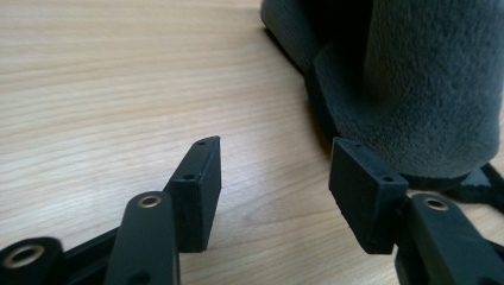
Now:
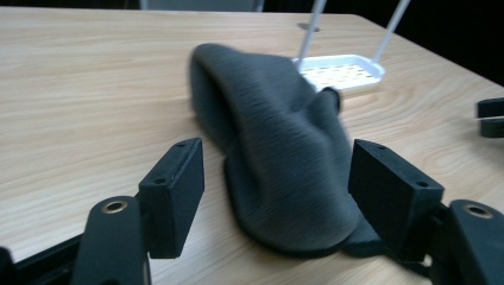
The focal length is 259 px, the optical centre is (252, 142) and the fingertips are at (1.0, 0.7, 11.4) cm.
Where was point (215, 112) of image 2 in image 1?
[297, 16]
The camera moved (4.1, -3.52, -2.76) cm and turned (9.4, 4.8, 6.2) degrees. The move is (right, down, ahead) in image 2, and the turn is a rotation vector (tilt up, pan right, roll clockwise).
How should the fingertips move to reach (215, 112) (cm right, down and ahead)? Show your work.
Match in image 1: (297, 16)
Lens distortion: small
With the camera's turn undone = (297, 16) rotated by (-9.4, -4.8, -6.2) degrees = (262, 63)
Parallax in y = 63 − 112 = -49 px
Pixels from centre = 63 − 142 = -79 px
Depth = (focal length × move down − pixels from centre × move ahead) ÷ parallax = (259 × (-3.52) − (-79) × (-2.76)) ÷ (-49) = (-911.68 − 218.04) ÷ (-49) = -1129.72 ÷ (-49) = 23.1 cm
Right of the camera = (x − centre x) × depth ÷ focal length = (215 − 252) × 23.1 ÷ 259 = -3.3 cm
Down from the camera = (y − centre y) × depth ÷ focal length = (112 − 142) × 23.1 ÷ 259 = -2.7 cm
From the fingertips = (right, down, depth) − fingertips = (-3.3, -2.7, 23.1) − (1.0, 0.7, 11.4) = (-4.3, -3.4, 11.7) cm
Between the fingers? no
